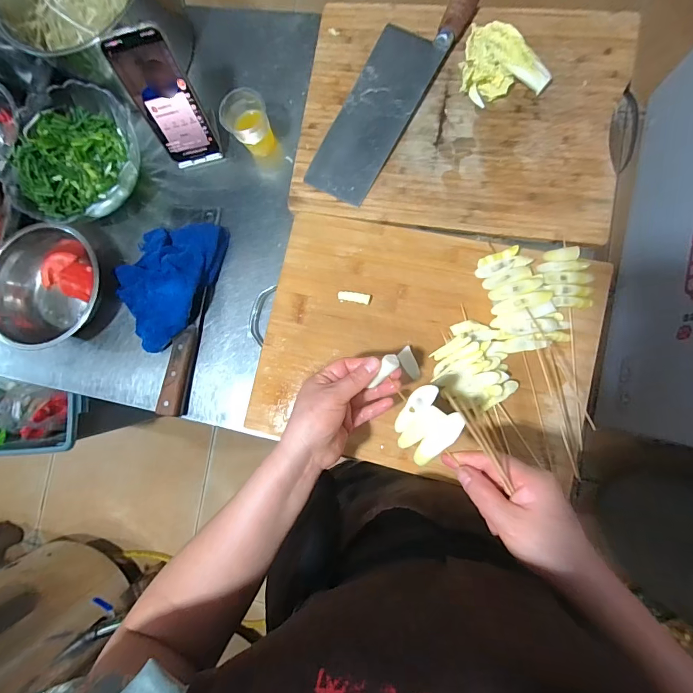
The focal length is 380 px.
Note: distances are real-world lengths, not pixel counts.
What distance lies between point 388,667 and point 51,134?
72.3 centimetres

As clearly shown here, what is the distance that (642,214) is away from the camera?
114.1 cm

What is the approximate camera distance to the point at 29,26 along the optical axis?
0.519m

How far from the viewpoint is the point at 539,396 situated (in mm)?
442

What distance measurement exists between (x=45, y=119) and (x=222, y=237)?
0.301 metres

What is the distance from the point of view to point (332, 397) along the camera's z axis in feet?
1.191

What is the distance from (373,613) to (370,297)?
33.9 centimetres

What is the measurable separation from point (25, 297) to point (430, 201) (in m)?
0.594

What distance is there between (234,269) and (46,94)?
37.7 centimetres

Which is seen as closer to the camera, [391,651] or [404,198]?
[391,651]

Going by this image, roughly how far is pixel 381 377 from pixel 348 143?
328mm

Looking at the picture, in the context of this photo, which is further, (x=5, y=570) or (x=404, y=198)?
(x=5, y=570)

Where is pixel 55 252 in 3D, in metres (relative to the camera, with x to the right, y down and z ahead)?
(-0.427, -0.139, 0.557)

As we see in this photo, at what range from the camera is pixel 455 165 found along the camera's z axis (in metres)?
0.489

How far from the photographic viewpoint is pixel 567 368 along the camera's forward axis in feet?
1.438

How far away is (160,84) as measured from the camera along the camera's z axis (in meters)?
0.468

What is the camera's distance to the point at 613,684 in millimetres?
209

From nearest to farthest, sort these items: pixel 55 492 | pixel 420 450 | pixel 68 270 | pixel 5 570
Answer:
pixel 420 450
pixel 68 270
pixel 5 570
pixel 55 492

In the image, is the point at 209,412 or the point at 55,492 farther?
the point at 55,492

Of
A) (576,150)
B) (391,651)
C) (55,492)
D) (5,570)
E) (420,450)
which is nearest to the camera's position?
(391,651)

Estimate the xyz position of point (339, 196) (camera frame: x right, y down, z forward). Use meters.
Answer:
(-0.010, -0.199, 0.505)

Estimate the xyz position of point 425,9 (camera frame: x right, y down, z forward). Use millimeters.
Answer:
(106, -453, 510)

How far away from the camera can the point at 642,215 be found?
1140mm
